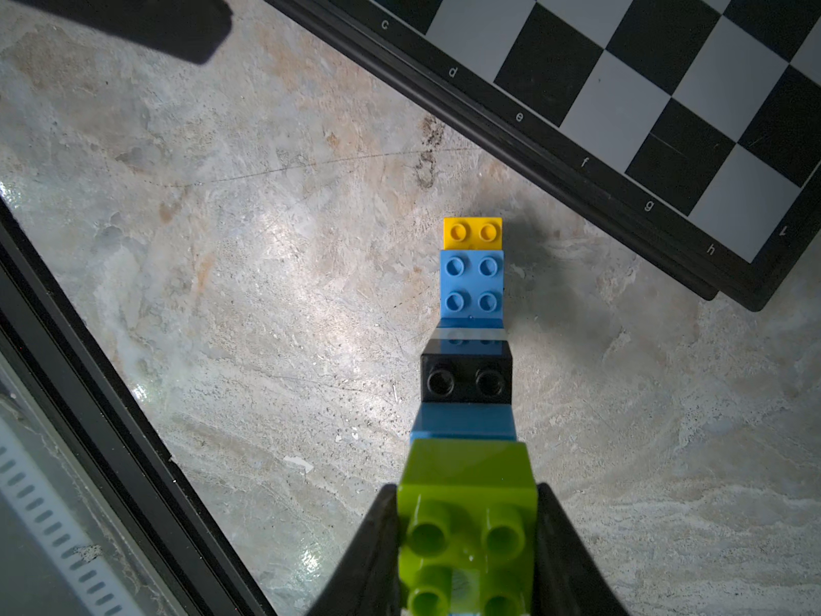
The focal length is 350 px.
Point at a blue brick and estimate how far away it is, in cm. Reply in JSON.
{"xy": [473, 276], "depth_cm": 16.1}
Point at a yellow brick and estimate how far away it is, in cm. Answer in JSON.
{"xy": [469, 234], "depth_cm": 17.1}
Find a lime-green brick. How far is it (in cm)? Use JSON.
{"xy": [466, 493], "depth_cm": 8.1}
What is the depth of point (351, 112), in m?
0.212
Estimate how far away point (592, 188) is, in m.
0.204
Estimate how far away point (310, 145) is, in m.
0.217
